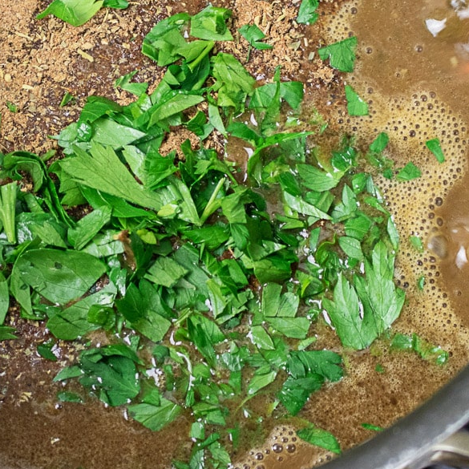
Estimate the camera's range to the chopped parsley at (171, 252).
Its depth is about 0.349m.

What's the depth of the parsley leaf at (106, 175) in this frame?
Depth: 0.347m.

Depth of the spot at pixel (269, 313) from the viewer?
Roughly 0.348m from the viewpoint.

